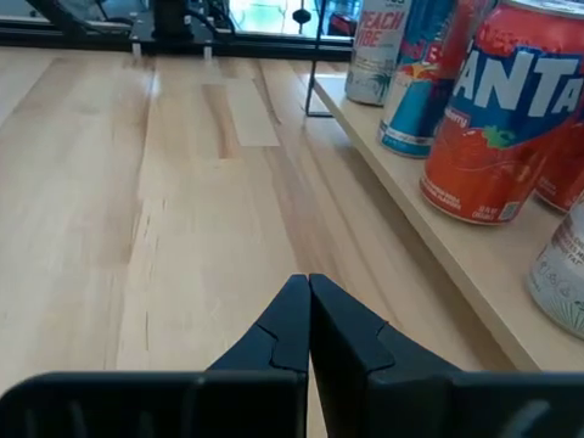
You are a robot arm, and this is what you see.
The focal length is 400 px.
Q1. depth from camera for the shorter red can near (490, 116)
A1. Close to 21.6 centimeters.

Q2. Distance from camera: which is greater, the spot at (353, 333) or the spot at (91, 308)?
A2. The spot at (91, 308).

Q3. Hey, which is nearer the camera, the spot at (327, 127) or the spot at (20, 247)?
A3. I'd say the spot at (20, 247).

